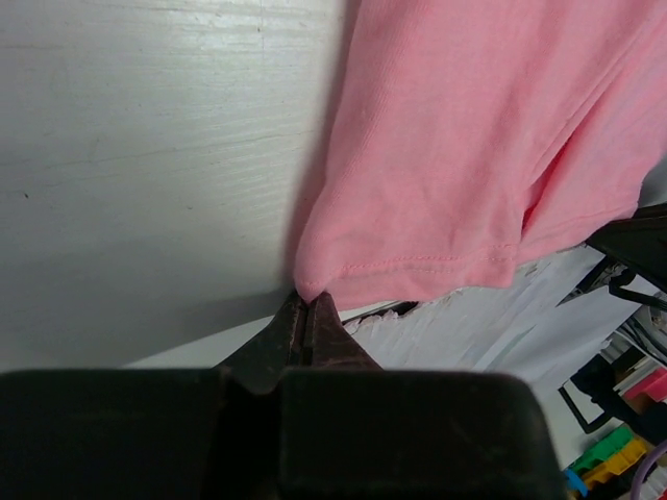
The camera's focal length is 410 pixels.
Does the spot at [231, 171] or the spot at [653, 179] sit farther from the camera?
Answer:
It's the spot at [653, 179].
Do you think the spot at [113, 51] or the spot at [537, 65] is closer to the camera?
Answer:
The spot at [113, 51], I think.
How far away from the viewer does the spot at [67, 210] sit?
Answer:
Somewhere near 8.6 centimeters.
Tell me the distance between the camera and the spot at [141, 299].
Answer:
Its depth is about 11.3 centimeters.
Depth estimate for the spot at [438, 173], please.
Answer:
Looks like 13.2 centimeters.
